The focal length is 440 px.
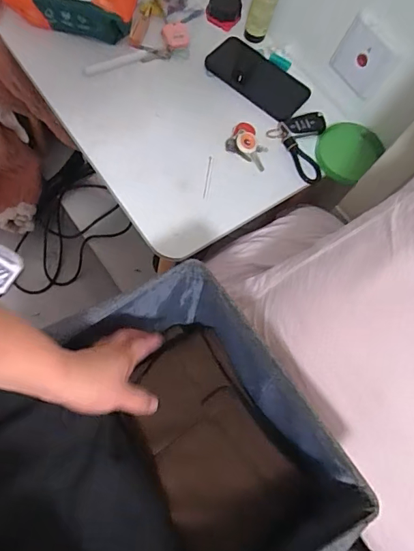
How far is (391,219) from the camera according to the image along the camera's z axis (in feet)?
1.532

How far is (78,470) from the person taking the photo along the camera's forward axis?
1.436 ft

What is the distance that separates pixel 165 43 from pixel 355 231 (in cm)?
46.6

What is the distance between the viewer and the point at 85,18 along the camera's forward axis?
0.683 metres

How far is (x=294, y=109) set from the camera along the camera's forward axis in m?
0.775

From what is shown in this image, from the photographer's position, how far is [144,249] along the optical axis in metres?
1.020

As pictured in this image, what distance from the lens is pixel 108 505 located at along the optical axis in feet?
1.397

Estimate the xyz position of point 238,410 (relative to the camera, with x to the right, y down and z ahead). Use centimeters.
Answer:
(3.2, 15.2, 49.3)

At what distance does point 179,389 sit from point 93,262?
622 mm

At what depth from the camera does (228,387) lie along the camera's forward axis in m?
0.510

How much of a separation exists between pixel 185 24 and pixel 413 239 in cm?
54.2

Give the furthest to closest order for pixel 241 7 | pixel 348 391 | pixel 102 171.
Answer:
pixel 241 7 > pixel 102 171 > pixel 348 391

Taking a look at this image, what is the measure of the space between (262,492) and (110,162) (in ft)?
1.568

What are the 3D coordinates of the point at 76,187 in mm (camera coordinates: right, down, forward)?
(-327, -216, 1058)

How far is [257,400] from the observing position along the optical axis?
50.6 centimetres

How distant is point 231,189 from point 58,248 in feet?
1.905

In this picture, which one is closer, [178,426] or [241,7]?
[178,426]

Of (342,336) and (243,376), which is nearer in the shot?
(342,336)

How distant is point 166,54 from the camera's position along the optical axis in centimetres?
73.2

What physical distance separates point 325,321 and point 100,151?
40.2 centimetres

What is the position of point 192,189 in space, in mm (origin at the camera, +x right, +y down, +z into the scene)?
(-25, -125, 650)

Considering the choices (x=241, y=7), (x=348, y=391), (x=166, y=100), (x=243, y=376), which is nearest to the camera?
(x=348, y=391)

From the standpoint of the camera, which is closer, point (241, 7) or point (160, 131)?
point (160, 131)
